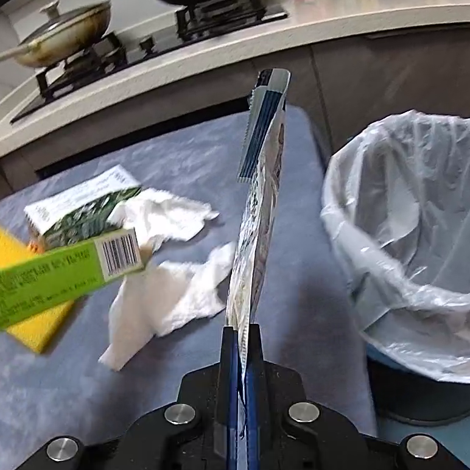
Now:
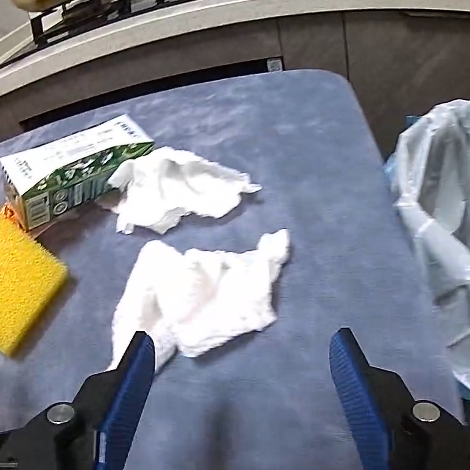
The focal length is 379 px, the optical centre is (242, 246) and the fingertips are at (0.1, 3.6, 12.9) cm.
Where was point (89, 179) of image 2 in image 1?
[93, 218]
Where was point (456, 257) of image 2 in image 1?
[361, 250]
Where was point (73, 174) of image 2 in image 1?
[80, 216]
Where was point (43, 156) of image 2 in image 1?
[57, 203]
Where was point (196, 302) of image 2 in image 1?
[164, 299]
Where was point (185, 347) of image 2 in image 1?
[158, 329]
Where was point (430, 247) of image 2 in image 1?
[343, 245]
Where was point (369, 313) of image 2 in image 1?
[293, 301]
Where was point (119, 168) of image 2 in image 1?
[114, 208]
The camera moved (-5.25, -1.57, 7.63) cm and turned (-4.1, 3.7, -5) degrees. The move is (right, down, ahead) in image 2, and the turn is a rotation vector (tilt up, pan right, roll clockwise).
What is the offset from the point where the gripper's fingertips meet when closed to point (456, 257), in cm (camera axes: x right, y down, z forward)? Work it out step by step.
Same point in image 1: (361, 250)
Lens distortion: too large to triangulate
Depth ≈ 18.8 cm
Right of the camera ≈ 12.0 cm
Down from the camera ≈ 0.6 cm
From the fingertips = (right, down, depth) - fingertips = (12.0, 0.6, 18.8) - (0.1, 3.6, 12.9) = (11.9, -3.0, 5.9) cm
Between the fingers? no
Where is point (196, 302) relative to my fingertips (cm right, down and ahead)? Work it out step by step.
Same point in image 1: (164, 299)
Lens distortion: small
Without the rotation = (164, 299) rotated by (4.1, -3.7, 5) degrees = (136, 264)
Disparity in x = 136 - 196 = -60 px
Pixels from centre = 136 - 242 = -106 px
Depth = (focal length * move right - pixels from centre * move ahead) / disparity = (379 * (-5.25) - (-106) * 7.63) / (-60) = (-1989.75 - (-808.78)) / (-60) = -1180.97 / (-60) = 19.7 cm
Right of the camera = (x - centre x) * depth / focal length = (196 - 242) * 19.7 / 379 = -2.4 cm
Down from the camera = (y - centre y) * depth / focal length = (302 - 246) * 19.7 / 379 = 2.9 cm
From the fingertips = (right, down, depth) - fingertips = (-2.4, 2.9, 19.7) - (0.1, 3.6, 12.9) = (-2.5, -0.7, 6.8) cm
Between the fingers? no
